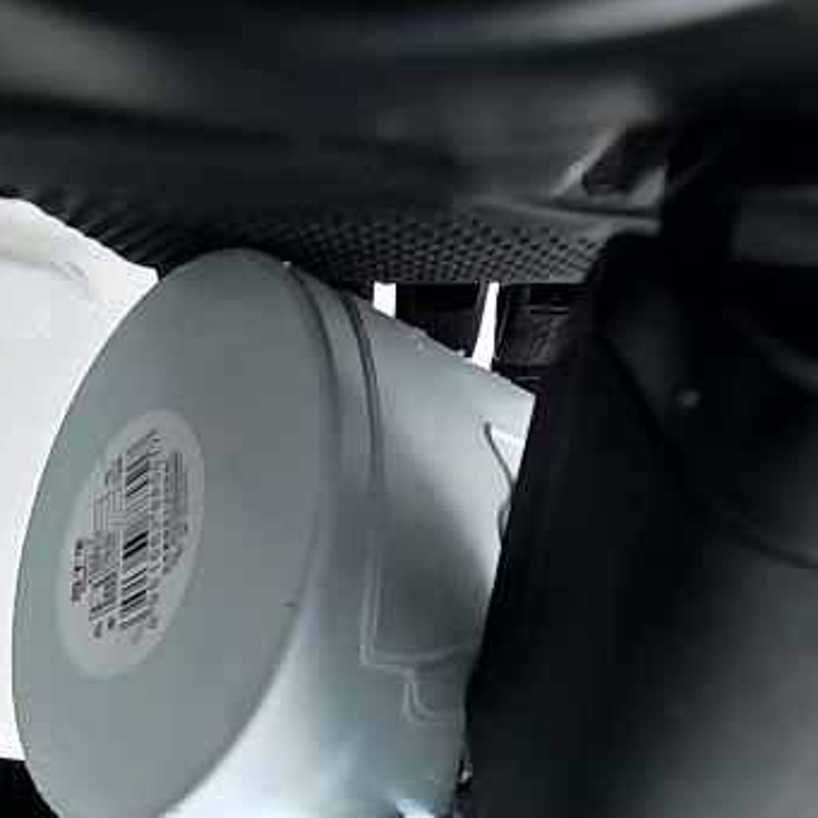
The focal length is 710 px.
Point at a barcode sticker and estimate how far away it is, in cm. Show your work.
Pixel: (135, 526)
Edge pixels: (98, 676), (165, 410)
Size in the image = √((165 − 98)² + (676 − 410)²) = 274 px
Actual size ≈ 3.2 cm
Distance from the camera = focal length × actual size / size in the image = 710 × 3.2 / 274 = 8.3 cm
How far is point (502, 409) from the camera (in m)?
0.087
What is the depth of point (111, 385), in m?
0.098
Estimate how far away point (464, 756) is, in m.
0.075
